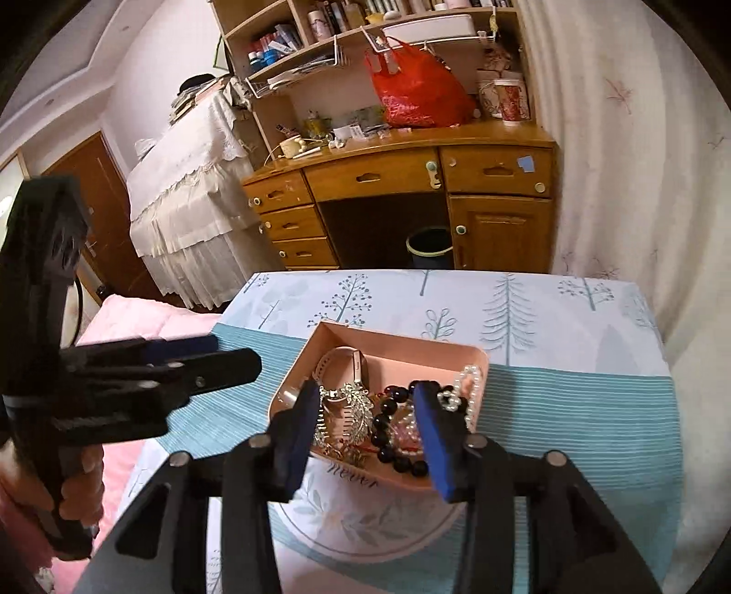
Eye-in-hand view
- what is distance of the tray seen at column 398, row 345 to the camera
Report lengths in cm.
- 26.8 centimetres
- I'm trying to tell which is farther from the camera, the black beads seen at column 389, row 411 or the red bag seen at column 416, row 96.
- the red bag
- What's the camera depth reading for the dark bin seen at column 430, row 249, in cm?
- 118.9 centimetres
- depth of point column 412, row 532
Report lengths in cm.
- 17.1 centimetres
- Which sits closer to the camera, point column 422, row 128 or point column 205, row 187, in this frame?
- point column 422, row 128
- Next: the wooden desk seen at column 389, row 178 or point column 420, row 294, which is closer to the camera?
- point column 420, row 294
